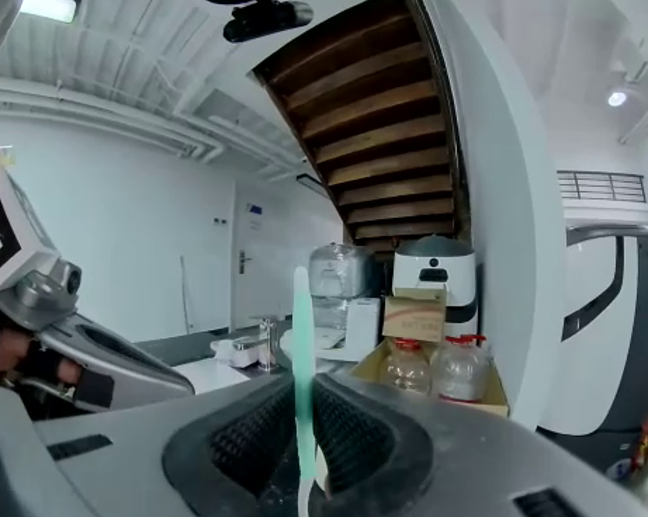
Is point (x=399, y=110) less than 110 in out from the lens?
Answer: yep
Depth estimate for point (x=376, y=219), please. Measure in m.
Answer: Point (x=376, y=219) sits about 2.459 m away.
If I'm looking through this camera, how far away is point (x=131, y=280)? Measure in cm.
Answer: About 173.0 cm.
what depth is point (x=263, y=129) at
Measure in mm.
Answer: Estimated at 2415 mm.
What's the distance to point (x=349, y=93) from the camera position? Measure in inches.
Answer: It's about 58.8 in away.
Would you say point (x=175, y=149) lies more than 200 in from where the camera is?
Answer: nope
